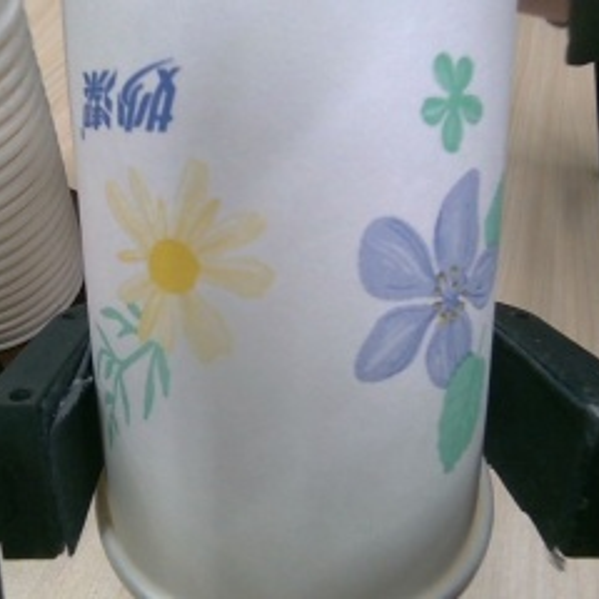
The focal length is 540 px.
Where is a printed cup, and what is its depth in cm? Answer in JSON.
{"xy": [290, 123], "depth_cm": 4.7}
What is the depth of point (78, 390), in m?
0.067
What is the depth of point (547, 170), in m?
0.303
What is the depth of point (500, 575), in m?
0.170
